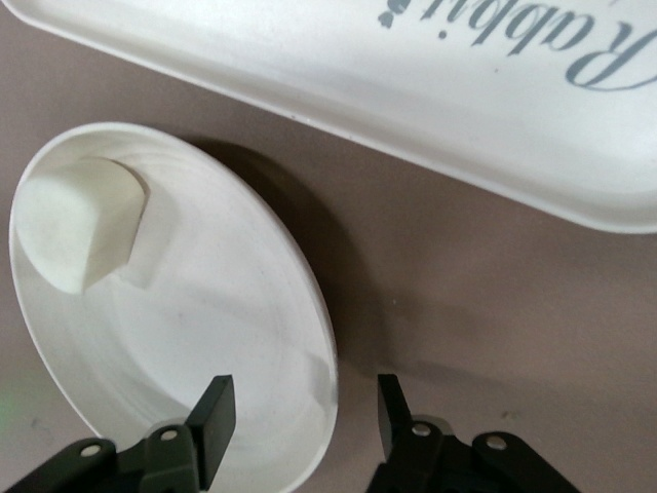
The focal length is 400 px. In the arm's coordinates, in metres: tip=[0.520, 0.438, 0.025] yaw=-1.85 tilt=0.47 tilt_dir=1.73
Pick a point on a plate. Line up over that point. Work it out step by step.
Plate: pixel (216, 295)
Going straight down, the gripper lands at: (317, 376)
Error right in the image ~ -0.057 m
Error up in the image ~ 0.026 m
Image right, in the arm's axes = (cos(yaw), sin(yaw)) = (cos(-1.85), sin(-1.85)) = (-0.276, -0.961)
Image up, in the arm's axes = (-sin(yaw), cos(yaw)) = (0.961, -0.276)
Move = error right * image right + error up * image up = -0.057 * (-0.276, -0.961) + 0.026 * (0.961, -0.276) = (0.041, 0.048) m
New position = tip + move = (0.520, 0.438) + (0.041, 0.048) = (0.561, 0.486) m
Length of the move = sqrt(0.041**2 + 0.048**2) = 0.063 m
Already lined up (within 0.02 m)? 0.063 >= 0.02, so no
